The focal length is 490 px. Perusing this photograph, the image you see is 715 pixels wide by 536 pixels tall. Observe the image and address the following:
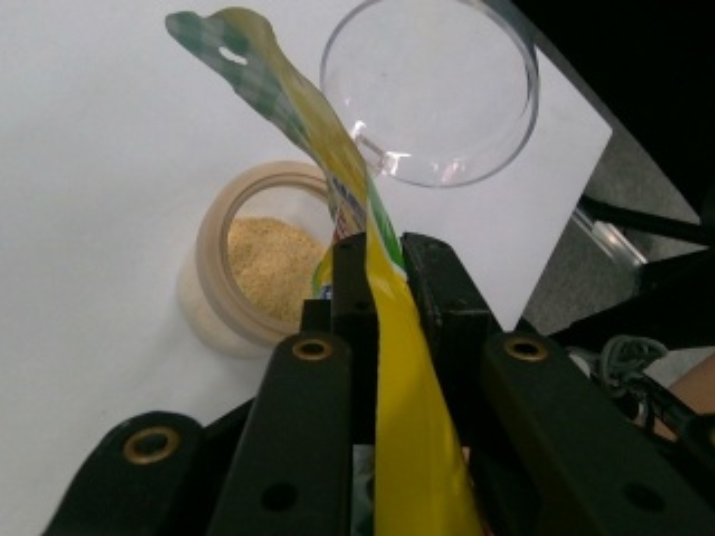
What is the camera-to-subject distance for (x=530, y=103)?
16.7cm

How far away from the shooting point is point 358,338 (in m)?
0.09

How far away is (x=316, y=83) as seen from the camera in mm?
334

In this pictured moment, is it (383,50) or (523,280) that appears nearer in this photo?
(383,50)

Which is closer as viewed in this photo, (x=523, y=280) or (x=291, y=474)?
(x=291, y=474)

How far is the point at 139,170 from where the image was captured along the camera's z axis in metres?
0.27

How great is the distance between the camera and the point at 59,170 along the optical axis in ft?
0.82

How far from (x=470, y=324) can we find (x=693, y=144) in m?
1.36

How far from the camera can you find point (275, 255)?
25.0 cm

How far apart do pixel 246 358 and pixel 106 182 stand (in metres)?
0.12

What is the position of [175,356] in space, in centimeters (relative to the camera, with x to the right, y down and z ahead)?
(-9.8, 4.8, 25.8)

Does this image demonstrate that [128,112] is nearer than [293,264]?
No

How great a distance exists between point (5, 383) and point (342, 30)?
21.9 centimetres

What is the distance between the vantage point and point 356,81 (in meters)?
0.18

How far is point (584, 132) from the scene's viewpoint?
1.433ft

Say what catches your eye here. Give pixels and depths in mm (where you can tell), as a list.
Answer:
- jar (251,262): 245 mm
- yellow pouch (403,391)
- clear round lid (430,90)

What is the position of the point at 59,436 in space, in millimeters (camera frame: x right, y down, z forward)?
(-144, 81, 227)

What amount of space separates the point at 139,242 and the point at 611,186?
1520mm
